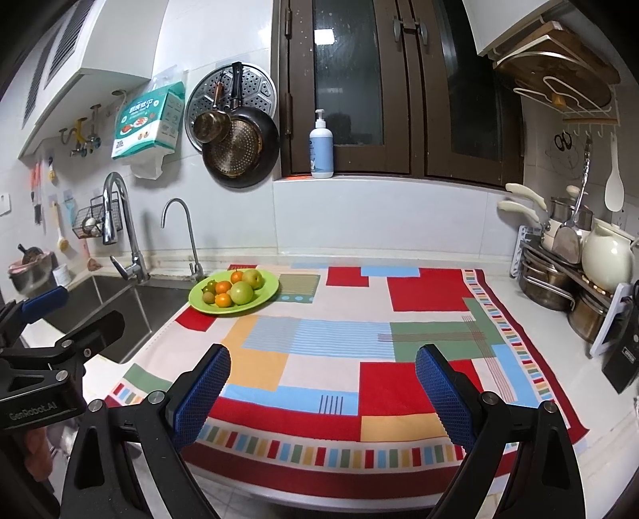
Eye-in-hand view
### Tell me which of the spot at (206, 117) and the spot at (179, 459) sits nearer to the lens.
I'd say the spot at (179, 459).

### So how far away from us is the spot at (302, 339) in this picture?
About 0.414 m.

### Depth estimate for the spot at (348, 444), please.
0.231 m, roughly.

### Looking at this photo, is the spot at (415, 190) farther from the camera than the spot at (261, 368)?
yes

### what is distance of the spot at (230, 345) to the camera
Estimated at 0.396 m.

